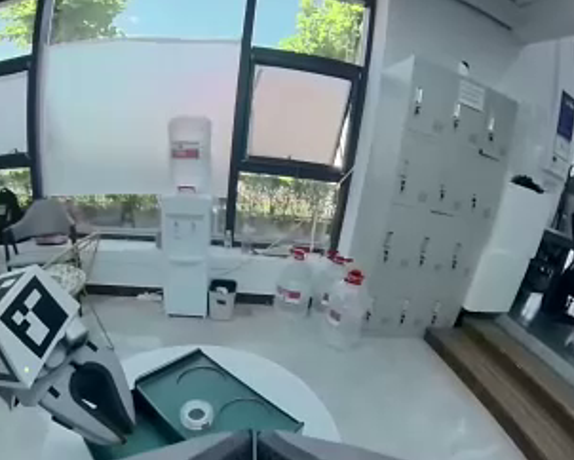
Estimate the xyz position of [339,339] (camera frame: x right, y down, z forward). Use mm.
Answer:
(388, 771, 1946)

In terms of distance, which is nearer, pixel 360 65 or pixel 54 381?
pixel 54 381

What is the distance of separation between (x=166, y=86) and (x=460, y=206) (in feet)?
8.205

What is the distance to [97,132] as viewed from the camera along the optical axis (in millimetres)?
2190

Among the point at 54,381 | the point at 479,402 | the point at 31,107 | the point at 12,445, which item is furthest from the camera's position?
the point at 31,107

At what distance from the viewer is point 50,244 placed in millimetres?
1947

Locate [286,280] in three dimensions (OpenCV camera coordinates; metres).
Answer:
(-0.004, 0.392, 2.219)

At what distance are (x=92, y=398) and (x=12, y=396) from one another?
0.097 meters

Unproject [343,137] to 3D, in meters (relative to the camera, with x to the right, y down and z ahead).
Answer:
(0.513, -0.844, 2.628)

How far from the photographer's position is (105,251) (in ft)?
6.818

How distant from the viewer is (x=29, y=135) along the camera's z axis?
6.540 ft

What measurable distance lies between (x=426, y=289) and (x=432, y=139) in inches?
44.14

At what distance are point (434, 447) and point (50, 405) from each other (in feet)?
5.738

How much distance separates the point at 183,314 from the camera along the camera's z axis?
2.033m

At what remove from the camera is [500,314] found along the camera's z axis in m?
2.367

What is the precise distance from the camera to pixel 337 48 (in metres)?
2.430

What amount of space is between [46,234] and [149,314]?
110.9 centimetres

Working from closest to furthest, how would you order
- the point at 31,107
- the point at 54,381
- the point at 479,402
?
the point at 54,381, the point at 479,402, the point at 31,107

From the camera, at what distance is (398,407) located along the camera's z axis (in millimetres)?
1469

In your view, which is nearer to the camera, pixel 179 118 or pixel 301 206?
pixel 179 118

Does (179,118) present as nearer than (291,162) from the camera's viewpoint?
Yes

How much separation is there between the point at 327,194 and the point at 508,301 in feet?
6.457

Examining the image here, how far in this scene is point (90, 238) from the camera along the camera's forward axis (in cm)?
209.8
